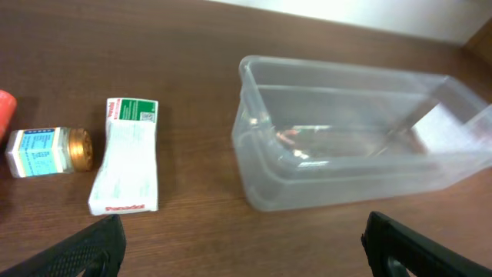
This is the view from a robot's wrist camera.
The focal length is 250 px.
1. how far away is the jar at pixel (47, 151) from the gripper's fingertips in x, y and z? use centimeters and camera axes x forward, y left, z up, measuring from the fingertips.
(10.3, 15.9, 2.4)
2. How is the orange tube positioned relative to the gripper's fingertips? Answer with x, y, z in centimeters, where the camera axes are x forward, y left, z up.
(14.1, 22.7, 7.1)
